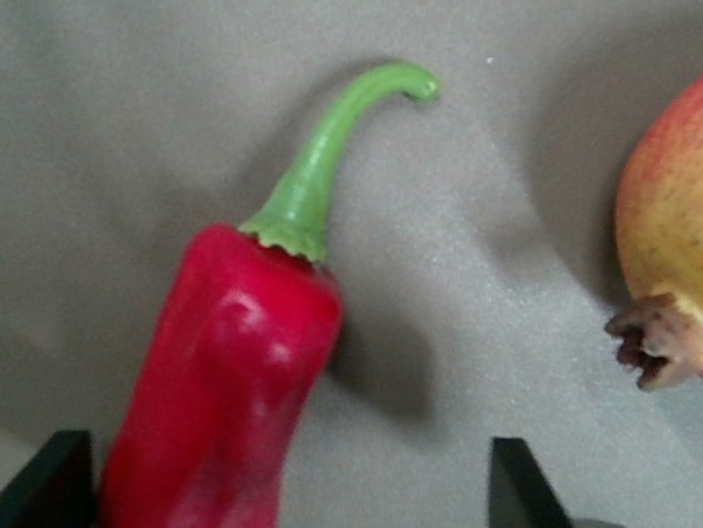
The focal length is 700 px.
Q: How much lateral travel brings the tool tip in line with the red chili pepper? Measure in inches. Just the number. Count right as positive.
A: -0.2
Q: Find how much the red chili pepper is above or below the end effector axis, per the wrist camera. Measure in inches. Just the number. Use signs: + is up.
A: 1.9
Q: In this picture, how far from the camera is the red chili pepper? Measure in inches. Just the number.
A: 4.7
